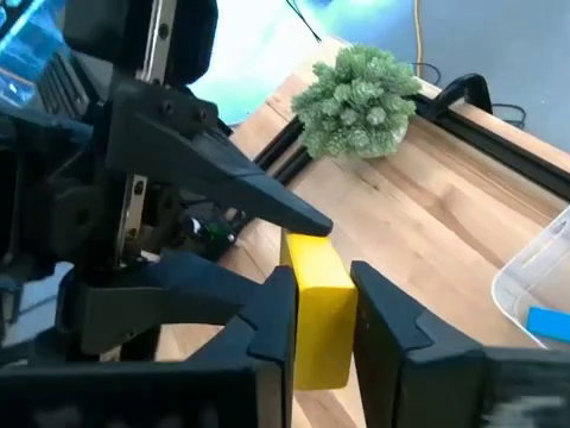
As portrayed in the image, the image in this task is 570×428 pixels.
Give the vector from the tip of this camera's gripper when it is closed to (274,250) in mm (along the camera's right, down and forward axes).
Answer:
(-24, 33, 443)

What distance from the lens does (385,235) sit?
1.574 ft

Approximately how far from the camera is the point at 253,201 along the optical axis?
0.430 ft

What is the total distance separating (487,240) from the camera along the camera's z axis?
16.51 inches

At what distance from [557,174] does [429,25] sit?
168.0 centimetres

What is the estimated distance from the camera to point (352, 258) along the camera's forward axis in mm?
489

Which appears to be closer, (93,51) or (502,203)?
(93,51)

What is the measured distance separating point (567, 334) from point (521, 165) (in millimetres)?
184

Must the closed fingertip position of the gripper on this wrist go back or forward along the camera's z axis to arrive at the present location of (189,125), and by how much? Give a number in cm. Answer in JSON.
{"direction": "forward", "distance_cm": 3.3}

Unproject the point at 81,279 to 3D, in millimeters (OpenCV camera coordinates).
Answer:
(-75, 24, 140)

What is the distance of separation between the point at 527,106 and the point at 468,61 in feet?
1.121

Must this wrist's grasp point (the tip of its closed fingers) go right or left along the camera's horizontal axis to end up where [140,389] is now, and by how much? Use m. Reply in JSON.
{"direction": "left", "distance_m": 0.023}

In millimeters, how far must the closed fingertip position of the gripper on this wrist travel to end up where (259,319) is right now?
39

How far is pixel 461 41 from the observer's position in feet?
5.527

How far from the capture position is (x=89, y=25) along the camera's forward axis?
137mm

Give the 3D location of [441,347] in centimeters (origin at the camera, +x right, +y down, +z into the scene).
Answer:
(2.5, 2.1, 6.2)

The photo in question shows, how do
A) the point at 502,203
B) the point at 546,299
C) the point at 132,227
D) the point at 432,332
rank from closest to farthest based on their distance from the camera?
the point at 432,332
the point at 132,227
the point at 546,299
the point at 502,203

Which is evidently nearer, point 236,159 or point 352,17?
point 236,159

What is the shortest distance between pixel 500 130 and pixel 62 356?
482 millimetres

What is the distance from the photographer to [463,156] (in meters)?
0.471

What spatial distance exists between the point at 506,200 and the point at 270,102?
41.4cm

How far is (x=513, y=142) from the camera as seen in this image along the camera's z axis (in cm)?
43.9

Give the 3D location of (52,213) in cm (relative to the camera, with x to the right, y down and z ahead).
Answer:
(-8.1, 0.0, 13.2)

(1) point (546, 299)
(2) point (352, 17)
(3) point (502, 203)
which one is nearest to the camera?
(1) point (546, 299)

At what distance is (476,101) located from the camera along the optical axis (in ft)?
1.620

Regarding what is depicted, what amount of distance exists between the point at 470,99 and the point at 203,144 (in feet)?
1.507

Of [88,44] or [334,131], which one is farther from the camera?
[334,131]
